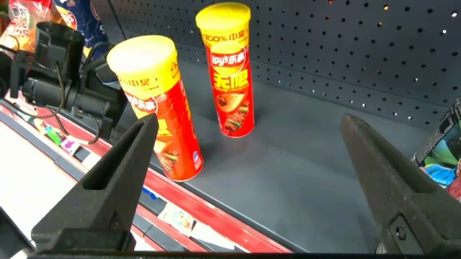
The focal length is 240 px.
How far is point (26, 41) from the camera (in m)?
0.64
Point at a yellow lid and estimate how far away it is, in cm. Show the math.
Pixel: (223, 16)
Opposite edges: (196, 19), (250, 13)
Span in pixels = √((250 - 196)² + (19 - 13)²) = 54 px
Actual span ≈ 6.6 cm
Depth = focal length · actual span / span in pixels = 240 · 6.6 / 54 = 29.3 cm
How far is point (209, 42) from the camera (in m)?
0.29
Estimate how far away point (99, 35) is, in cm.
50.5
